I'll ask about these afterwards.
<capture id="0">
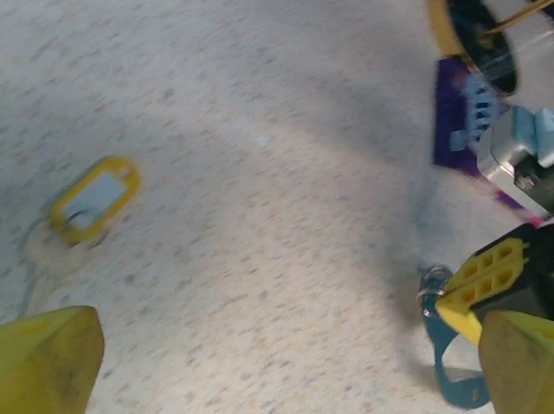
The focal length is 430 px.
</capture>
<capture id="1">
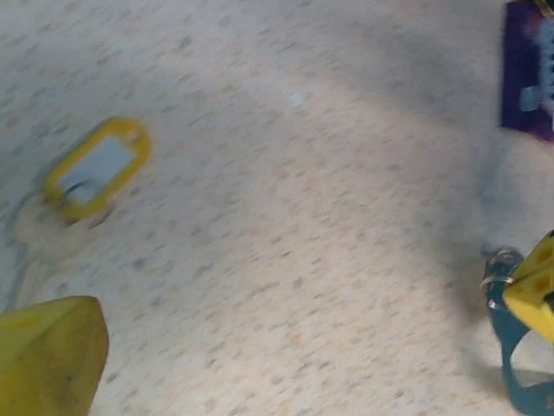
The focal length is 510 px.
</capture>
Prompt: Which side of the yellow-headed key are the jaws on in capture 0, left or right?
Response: Right.

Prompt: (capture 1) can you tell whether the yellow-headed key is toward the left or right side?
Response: Left.

